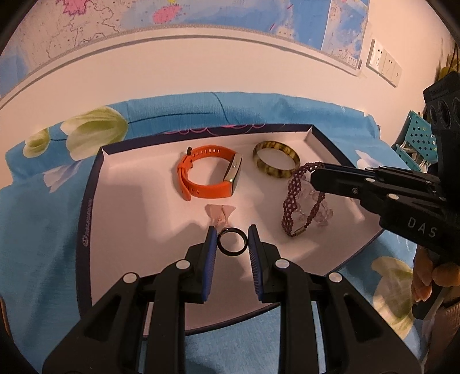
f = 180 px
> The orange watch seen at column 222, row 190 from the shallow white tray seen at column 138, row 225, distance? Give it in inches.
3.2
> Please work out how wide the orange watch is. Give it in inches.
2.3
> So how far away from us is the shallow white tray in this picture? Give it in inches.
5.3
